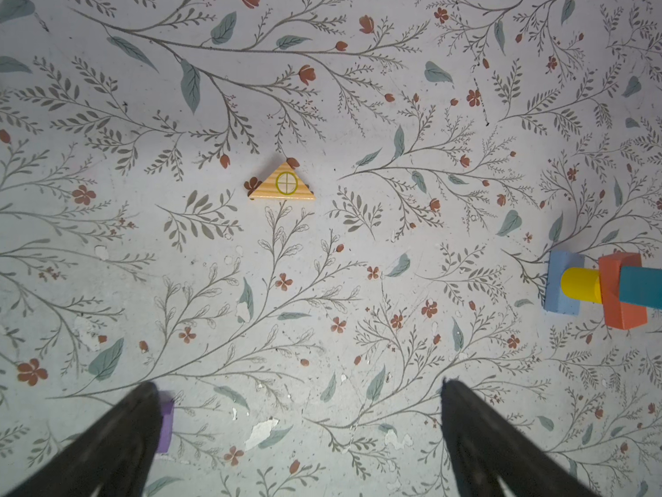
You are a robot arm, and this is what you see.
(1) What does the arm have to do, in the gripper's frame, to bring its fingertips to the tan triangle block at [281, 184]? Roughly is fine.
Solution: 17 mm to the left, 8 mm up, 173 mm forward
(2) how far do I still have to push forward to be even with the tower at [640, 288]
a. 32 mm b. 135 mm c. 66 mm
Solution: b
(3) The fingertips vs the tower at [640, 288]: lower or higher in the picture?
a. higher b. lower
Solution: b
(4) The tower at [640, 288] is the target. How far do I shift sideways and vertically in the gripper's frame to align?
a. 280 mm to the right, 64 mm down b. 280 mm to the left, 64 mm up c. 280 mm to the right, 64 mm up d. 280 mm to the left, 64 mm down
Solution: a
